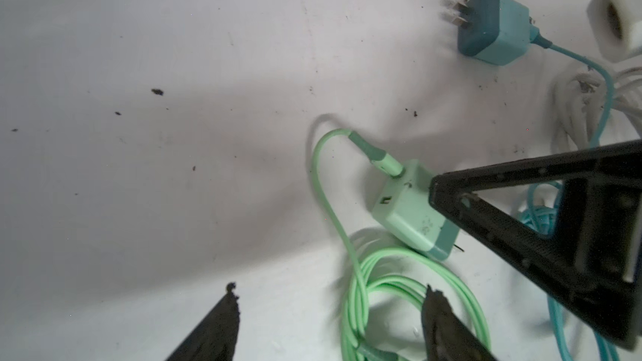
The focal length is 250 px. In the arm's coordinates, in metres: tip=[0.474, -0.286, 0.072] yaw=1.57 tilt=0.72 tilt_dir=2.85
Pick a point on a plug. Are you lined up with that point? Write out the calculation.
Plug: at (403, 212)
Where the gripper would land if it went straight down: (301, 275)
Error right in the image ≈ 0.055 m
Error up in the image ≈ 0.033 m
Image right, in the arm's axes = (cos(yaw), sin(yaw)) = (cos(1.57), sin(1.57)) = (0.001, 1.000)
Image up, in the arm's axes = (-sin(yaw), cos(yaw)) = (-1.000, 0.001)
Move = error right · image right + error up · image up = 0.055 · (0.001, 1.000) + 0.033 · (-1.000, 0.001) = (-0.033, 0.055) m
New position = tip + move = (0.474, -0.286) + (-0.033, 0.055) = (0.441, -0.231) m
Distance to move = √((-0.033)² + 0.055²) = 0.064 m
Lined up (within 0.02 m)? 0.064 ≥ 0.02, so no
